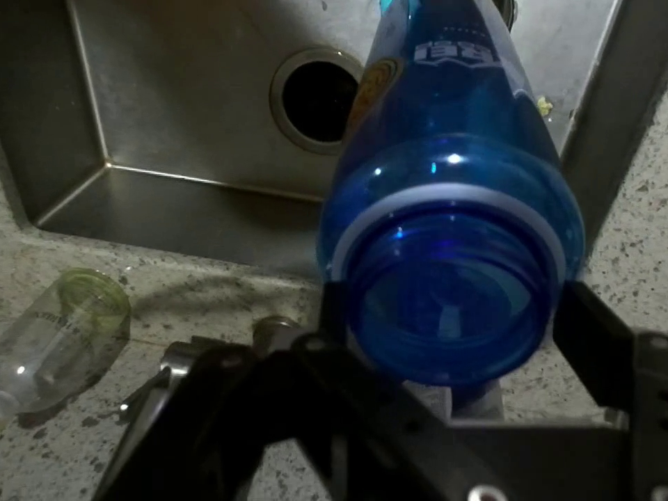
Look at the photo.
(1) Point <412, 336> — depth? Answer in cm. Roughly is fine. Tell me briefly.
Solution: Point <412, 336> has a depth from the camera of 16cm.
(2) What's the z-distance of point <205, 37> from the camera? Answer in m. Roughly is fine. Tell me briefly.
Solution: Point <205, 37> lies at roughly 0.52m from the camera.
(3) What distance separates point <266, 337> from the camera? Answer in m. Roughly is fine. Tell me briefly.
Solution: Seen from the camera, point <266, 337> lies at a depth of 0.50m.
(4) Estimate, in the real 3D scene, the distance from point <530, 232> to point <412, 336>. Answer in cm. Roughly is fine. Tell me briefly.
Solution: The distance separating point <530, 232> and point <412, 336> is roughly 5cm.
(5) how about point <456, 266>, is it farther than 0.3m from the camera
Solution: no
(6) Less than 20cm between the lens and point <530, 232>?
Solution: yes
